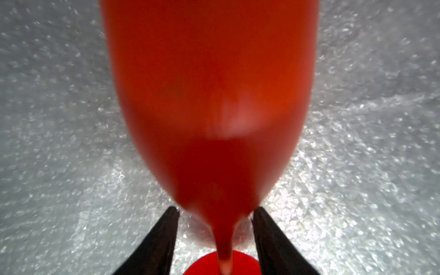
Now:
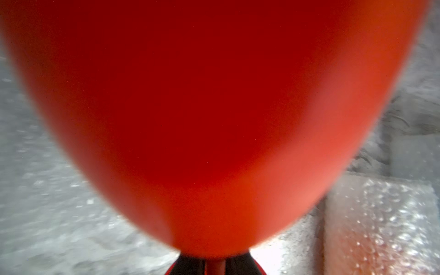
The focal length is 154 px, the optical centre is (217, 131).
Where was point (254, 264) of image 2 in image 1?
moved
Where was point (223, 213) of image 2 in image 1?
moved
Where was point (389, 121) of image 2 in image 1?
out of view
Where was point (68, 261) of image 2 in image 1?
out of view
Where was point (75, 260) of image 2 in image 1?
out of view
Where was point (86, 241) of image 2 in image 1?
out of view
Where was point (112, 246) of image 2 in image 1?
out of view
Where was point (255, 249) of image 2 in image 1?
out of view
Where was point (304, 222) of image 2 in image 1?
out of view
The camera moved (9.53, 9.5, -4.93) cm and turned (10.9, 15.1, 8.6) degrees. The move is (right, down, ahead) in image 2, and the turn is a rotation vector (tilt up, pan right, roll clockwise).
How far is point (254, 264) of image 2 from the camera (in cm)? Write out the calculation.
In image 1: it moved, so can't triangulate
Depth ≈ 5.7 cm
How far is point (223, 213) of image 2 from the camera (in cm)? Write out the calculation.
In image 1: it moved, so can't triangulate
Depth ≈ 6.1 cm
